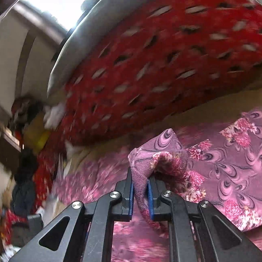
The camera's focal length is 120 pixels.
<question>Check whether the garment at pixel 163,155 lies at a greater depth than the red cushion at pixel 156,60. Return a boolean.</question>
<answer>false</answer>
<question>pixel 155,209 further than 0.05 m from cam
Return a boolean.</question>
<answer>true</answer>
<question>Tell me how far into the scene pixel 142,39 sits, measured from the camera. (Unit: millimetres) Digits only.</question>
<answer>218</answer>
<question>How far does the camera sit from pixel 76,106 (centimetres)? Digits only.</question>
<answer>42.6</answer>
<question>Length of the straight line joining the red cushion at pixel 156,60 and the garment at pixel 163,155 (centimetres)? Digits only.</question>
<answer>24.1</answer>
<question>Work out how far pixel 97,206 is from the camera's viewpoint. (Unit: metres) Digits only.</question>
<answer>0.063</answer>
